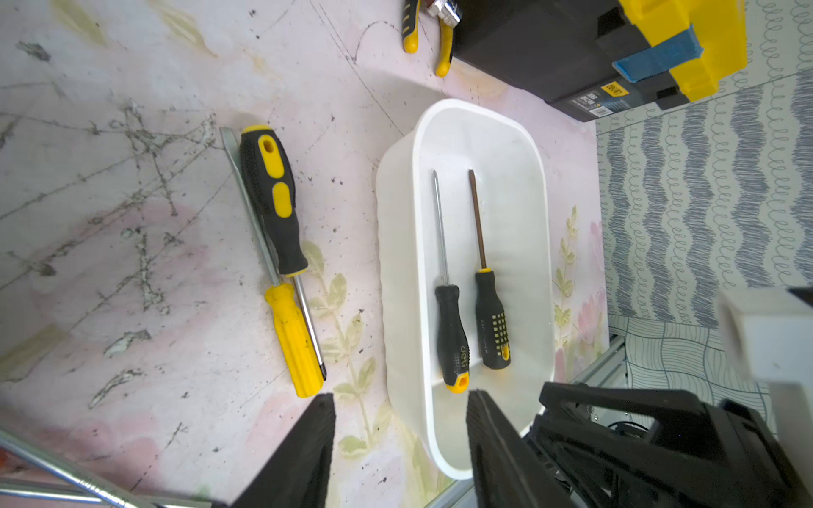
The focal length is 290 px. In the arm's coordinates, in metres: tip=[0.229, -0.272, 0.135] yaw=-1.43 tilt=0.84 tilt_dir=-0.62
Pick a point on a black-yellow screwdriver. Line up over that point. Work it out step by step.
Black-yellow screwdriver: pixel (270, 197)
Where the gripper would land: (298, 349)
Gap right in the picture ≈ -0.021 m
Gap up in the picture ≈ 0.085 m
Picture right, in the arm's axes = (cos(yaw), sin(yaw)) = (cos(-1.43), sin(-1.43)) = (0.140, -0.990)
Picture up, in the arm's axes = (-sin(yaw), cos(yaw)) = (0.990, 0.140)
Move = gap right * picture right + gap up * picture up = -0.021 * (0.140, -0.990) + 0.085 * (0.990, 0.140) = (0.081, 0.033) m
New position = tip + move = (0.229, -0.272) + (0.081, 0.033) = (0.310, -0.239) m
Length of the move = sqrt(0.081^2 + 0.033^2) = 0.087 m
Lined up before the move (within 0.02 m)? 0.087 >= 0.02, so no
